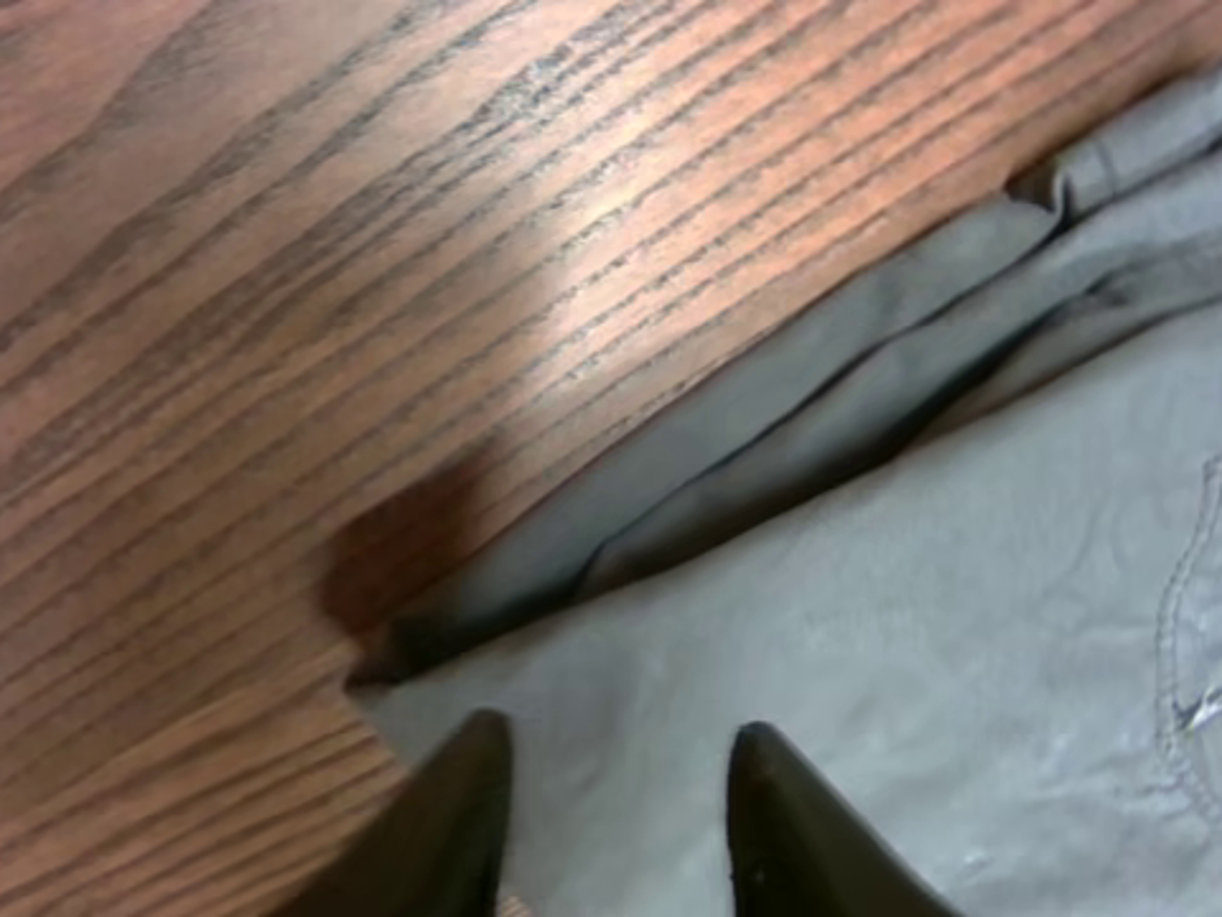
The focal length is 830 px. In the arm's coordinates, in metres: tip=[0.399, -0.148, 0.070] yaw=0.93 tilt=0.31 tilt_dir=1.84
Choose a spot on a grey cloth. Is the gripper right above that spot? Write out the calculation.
Grey cloth: pixel (1078, 632)
Where the gripper would land: (550, 542)
Error right in the picture ≈ 0.134 m
Error up in the picture ≈ -0.032 m
Picture right, in the arm's axes = (cos(yaw), sin(yaw)) = (cos(0.93), sin(0.93)) = (0.598, 0.802)
Picture up, in the arm's axes = (-sin(yaw), cos(yaw)) = (-0.802, 0.598)
Move = error right × picture right + error up × picture up = 0.134 × (0.598, 0.802) + (-0.032) × (-0.802, 0.598) = (0.106, 0.088) m
Target = tip + move = (0.399, -0.148) + (0.106, 0.088) = (0.505, -0.060) m
Distance to move = √(0.106² + 0.088²) = 0.138 m
Lined up (within 0.02 m)? 0.138 ≥ 0.02, so no
